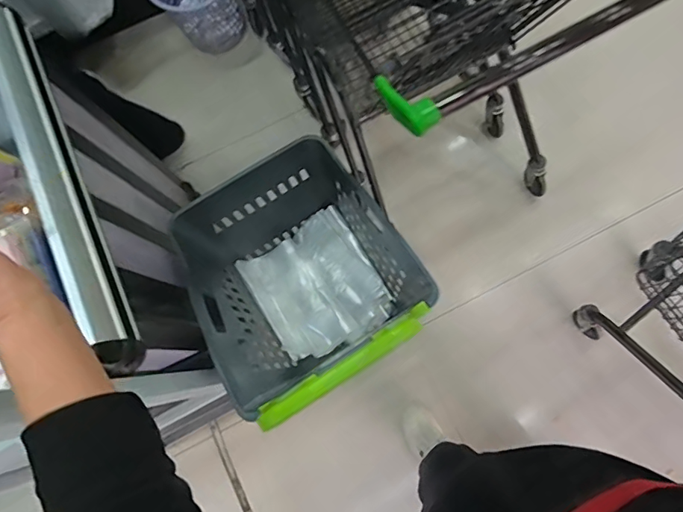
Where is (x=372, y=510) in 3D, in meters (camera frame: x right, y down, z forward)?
(0.073, 0.594, 1.102)

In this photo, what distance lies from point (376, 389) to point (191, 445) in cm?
55.2

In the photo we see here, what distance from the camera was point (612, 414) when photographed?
122.8 cm

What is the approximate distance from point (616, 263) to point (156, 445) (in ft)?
4.460

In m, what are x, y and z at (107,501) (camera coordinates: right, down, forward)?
(-0.155, 0.163, 0.324)

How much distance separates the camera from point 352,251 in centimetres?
123.6

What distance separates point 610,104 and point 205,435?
1912 mm

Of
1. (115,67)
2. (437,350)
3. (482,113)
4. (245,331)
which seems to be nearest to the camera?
(245,331)

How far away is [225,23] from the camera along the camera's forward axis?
150.8 cm

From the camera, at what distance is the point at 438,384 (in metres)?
1.253

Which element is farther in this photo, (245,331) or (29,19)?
(29,19)

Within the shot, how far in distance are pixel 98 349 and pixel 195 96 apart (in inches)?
52.73

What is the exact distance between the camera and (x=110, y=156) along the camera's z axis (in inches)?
36.70

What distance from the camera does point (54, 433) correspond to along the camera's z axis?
0.336 m

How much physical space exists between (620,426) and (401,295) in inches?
26.62

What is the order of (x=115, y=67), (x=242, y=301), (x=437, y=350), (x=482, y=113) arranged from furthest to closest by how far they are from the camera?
(x=115, y=67)
(x=482, y=113)
(x=437, y=350)
(x=242, y=301)

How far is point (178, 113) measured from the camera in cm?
167.8

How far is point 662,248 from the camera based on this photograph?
3.895ft

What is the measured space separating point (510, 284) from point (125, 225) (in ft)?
3.087

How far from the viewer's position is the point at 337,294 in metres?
1.221

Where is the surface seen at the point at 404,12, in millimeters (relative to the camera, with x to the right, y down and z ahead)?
(151, -574, 1110)

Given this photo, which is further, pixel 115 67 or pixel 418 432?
pixel 115 67

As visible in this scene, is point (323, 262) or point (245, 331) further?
point (323, 262)
